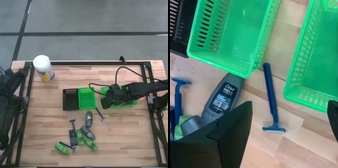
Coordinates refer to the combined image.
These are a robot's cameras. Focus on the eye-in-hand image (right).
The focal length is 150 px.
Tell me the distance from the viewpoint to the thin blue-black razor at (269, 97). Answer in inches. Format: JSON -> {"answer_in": 9.9}
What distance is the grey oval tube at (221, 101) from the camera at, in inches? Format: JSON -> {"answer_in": 10.2}
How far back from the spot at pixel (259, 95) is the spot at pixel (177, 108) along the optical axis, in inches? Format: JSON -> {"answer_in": 2.7}
